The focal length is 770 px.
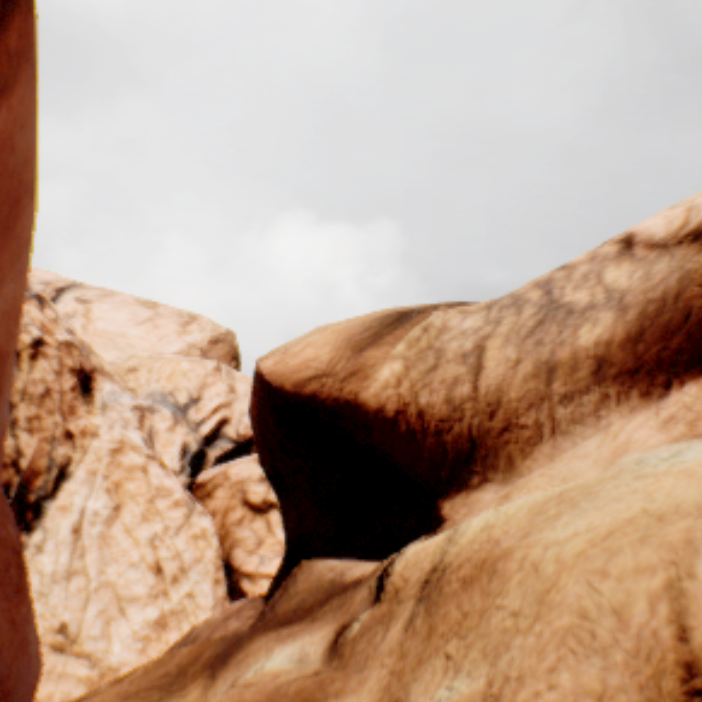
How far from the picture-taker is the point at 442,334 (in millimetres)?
6059

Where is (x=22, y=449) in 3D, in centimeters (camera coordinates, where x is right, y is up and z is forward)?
(-1168, -329, 2906)

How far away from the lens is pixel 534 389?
580cm

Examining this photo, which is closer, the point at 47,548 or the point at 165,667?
the point at 165,667

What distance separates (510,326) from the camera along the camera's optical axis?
235 inches

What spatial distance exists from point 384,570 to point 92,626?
2655cm

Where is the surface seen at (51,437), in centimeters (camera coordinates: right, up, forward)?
(-1131, -304, 3074)

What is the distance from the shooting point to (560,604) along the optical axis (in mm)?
3712

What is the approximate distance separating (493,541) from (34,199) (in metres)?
5.82

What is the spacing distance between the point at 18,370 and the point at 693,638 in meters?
29.7

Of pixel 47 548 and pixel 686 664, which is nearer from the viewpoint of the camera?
pixel 686 664

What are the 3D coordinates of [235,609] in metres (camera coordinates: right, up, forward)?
(-1.28, -2.84, 9.32)

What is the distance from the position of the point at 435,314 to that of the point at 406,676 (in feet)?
9.33

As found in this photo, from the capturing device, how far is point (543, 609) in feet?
12.5

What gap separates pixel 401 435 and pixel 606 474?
160cm

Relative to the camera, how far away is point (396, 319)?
6378mm

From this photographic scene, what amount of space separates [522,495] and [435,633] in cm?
129

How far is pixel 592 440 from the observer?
5709 millimetres

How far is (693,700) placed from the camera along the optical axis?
3.19 metres

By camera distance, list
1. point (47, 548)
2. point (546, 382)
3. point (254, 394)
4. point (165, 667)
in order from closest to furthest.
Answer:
1. point (546, 382)
2. point (165, 667)
3. point (254, 394)
4. point (47, 548)

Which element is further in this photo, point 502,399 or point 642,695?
point 502,399

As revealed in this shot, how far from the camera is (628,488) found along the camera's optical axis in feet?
14.4

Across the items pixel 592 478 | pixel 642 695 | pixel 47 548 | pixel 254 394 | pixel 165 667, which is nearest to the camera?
pixel 642 695
